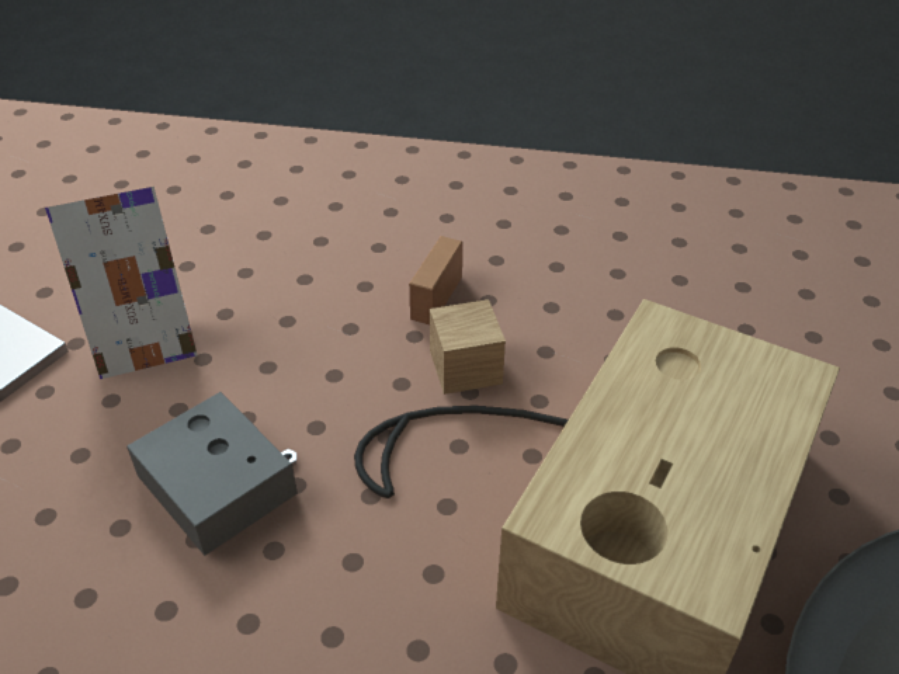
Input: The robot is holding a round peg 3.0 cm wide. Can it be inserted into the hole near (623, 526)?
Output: yes
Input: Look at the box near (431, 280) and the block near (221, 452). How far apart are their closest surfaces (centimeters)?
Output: approximately 15.0 cm
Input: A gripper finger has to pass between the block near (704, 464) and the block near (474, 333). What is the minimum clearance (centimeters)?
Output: approximately 7.2 cm
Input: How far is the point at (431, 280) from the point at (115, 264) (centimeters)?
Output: approximately 20.8 cm
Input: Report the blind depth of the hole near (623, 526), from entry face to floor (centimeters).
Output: approximately 3.6 cm
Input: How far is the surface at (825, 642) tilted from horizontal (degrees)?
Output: approximately 28 deg
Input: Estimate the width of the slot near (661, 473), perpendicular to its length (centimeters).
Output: approximately 0.7 cm
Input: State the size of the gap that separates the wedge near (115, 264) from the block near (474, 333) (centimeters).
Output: approximately 16.1 cm
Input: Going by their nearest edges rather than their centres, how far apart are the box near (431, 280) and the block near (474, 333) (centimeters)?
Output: approximately 2.4 cm
